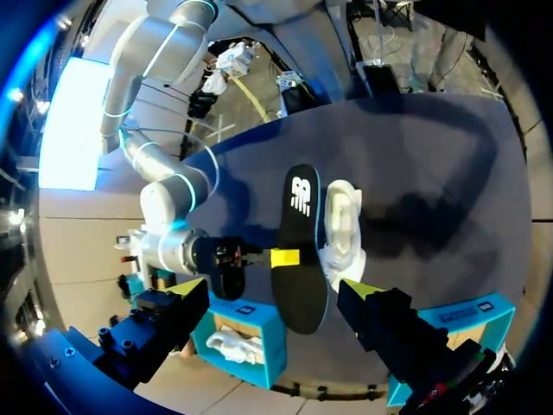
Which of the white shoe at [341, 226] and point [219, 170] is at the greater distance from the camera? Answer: The farther one is point [219, 170].
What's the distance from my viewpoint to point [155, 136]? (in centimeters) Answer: I'd estimate 171.2 cm.
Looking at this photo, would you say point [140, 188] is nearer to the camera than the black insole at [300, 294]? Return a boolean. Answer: False
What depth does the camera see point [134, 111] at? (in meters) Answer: The depth is 1.375 m.
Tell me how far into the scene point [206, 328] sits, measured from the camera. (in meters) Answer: 0.655 m from the camera.
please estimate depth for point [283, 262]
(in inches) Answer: I'd say 9.8 in.
